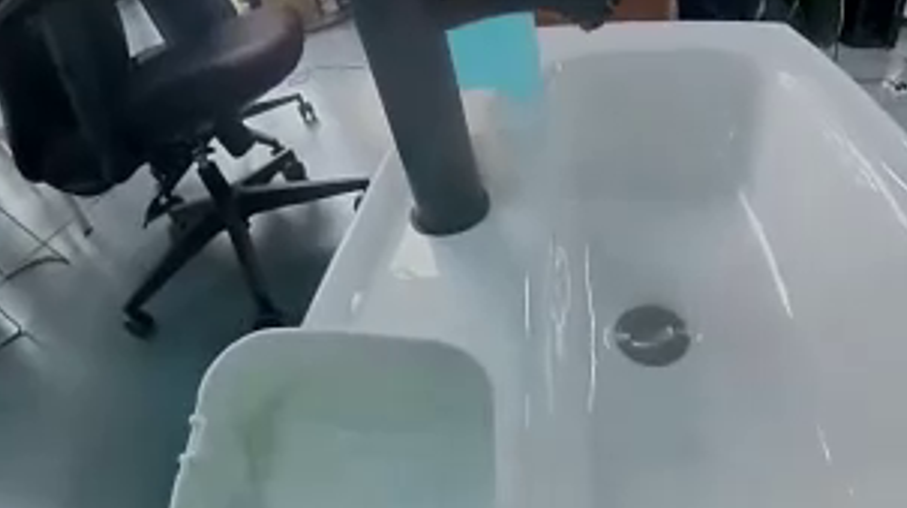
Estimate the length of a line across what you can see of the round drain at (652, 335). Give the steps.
True size: about 6.0 cm
Edge pixels: (614, 335), (689, 335)
Size in pixels = 689 - 614 = 75 px
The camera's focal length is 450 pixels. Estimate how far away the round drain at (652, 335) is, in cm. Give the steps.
Distance from the camera = focal length * true size / size in pixels = 450 * 6.0 / 75 = 36.0 cm
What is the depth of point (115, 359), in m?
0.921
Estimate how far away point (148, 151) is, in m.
0.634
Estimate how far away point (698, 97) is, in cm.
41.0
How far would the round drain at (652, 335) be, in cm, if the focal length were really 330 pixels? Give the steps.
Distance from the camera = focal length * true size / size in pixels = 330 * 6.0 / 75 = 26.4 cm
